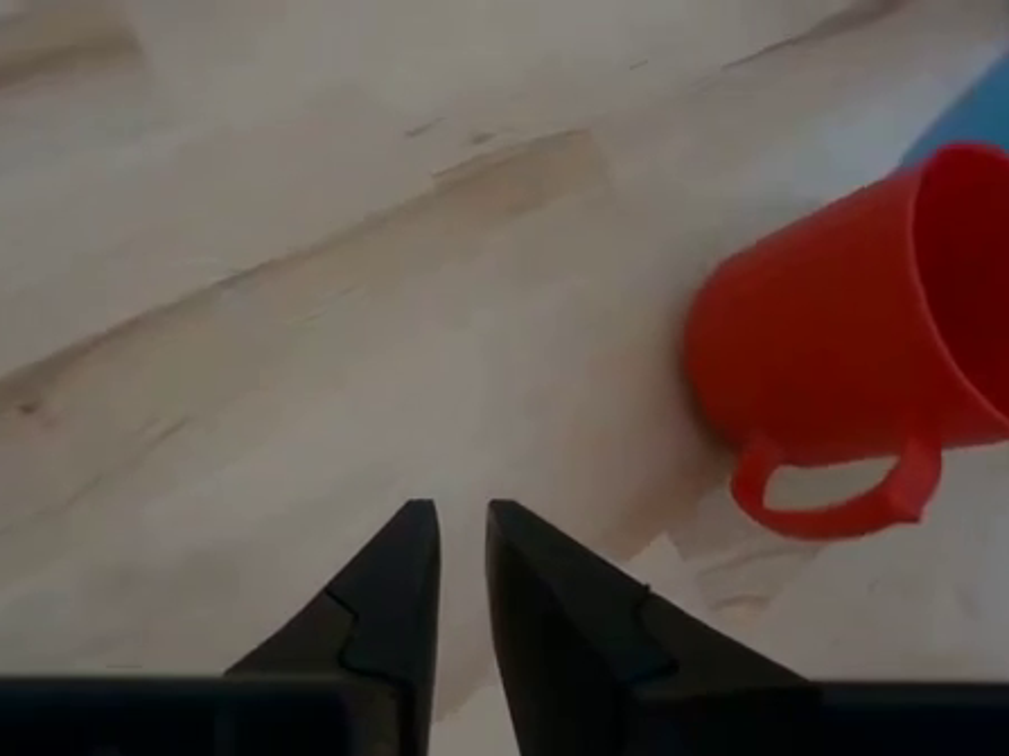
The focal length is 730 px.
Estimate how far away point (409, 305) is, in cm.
23.2
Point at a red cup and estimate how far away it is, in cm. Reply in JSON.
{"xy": [899, 328], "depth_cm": 18.7}
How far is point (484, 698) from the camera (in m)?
0.216
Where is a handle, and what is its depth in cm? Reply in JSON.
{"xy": [888, 506], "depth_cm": 18.5}
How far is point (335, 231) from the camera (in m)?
0.227
